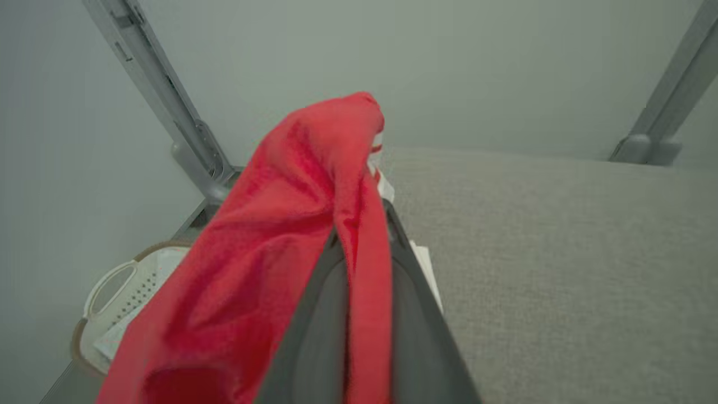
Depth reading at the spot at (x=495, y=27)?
About 42.5 cm
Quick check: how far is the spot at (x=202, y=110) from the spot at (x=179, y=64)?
About 11.0 cm
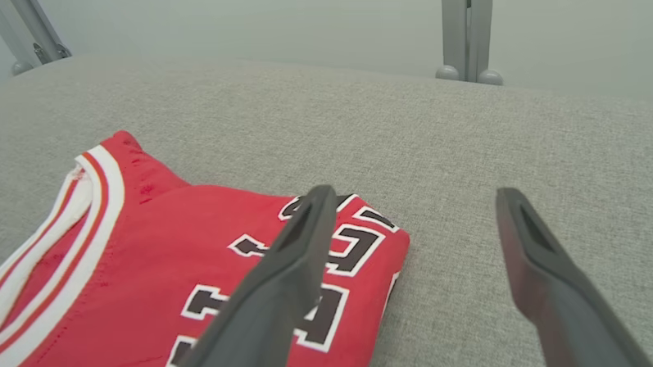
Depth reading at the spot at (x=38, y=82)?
About 52.0 cm
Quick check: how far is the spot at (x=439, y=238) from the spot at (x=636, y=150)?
About 15.6 cm
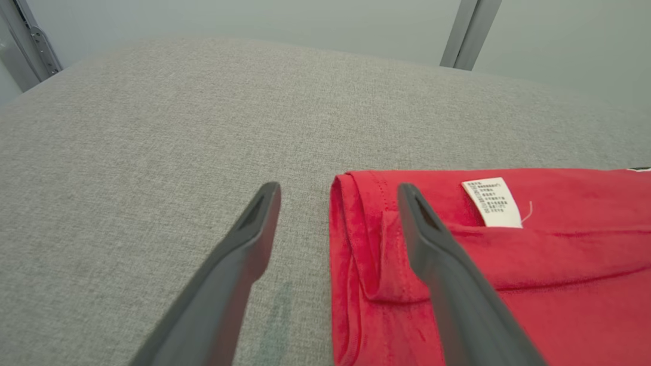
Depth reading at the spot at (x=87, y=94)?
About 25.2 cm
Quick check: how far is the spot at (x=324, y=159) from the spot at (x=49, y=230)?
About 16.3 cm
